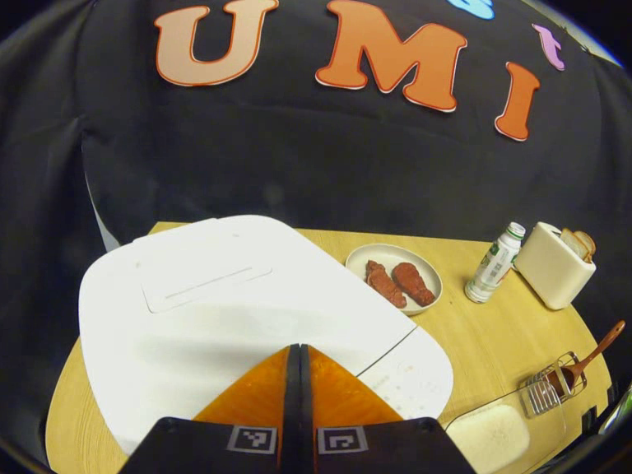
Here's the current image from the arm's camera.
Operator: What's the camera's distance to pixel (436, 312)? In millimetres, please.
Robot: about 460 mm
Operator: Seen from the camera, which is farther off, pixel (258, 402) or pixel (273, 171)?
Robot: pixel (273, 171)
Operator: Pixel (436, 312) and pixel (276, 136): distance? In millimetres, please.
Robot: about 552 mm
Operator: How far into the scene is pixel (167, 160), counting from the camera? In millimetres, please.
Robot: about 608 mm
